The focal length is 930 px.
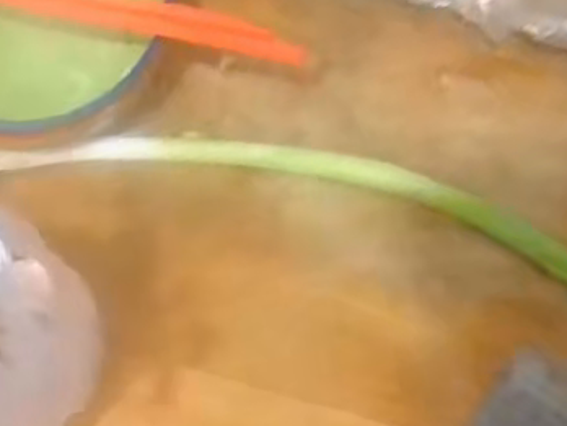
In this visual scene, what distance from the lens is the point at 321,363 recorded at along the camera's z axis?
17.95 inches

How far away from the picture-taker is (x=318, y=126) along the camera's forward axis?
49.1cm

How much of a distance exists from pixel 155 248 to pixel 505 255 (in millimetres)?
169

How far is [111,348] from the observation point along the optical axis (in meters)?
0.441

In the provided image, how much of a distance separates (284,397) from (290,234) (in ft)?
0.263

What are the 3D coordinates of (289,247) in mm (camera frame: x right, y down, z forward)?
(2, 17, 466)

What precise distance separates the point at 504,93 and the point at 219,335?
190mm

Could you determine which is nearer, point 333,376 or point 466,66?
point 333,376

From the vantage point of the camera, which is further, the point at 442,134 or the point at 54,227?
the point at 442,134

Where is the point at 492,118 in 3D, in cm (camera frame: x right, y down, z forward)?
(10.3, -4.6, 50.0)

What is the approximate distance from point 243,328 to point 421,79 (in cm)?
15.7

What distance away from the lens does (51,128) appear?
44.4cm

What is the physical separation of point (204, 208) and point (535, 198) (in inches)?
6.61

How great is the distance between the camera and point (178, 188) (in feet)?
1.524

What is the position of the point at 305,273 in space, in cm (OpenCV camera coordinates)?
(1.0, 3.0, 46.5)

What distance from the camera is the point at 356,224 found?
1.553 ft

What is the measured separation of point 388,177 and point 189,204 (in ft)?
0.327

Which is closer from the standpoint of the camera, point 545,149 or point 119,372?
point 119,372

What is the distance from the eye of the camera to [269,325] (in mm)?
456

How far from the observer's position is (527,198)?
19.65 inches

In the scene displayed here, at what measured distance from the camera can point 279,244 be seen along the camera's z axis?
0.466 m
